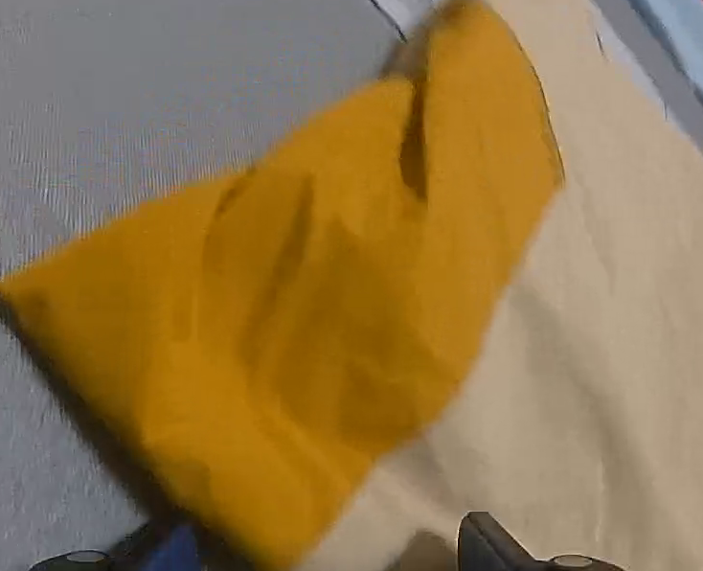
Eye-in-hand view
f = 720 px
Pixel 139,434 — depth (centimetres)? 14.4 centimetres
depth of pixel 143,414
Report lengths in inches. 5.7 inches
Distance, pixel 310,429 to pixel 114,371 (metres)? 0.049 metres
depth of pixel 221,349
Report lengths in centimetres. 16.2 centimetres
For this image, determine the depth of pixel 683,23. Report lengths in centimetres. 69.7 centimetres
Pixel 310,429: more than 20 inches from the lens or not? No
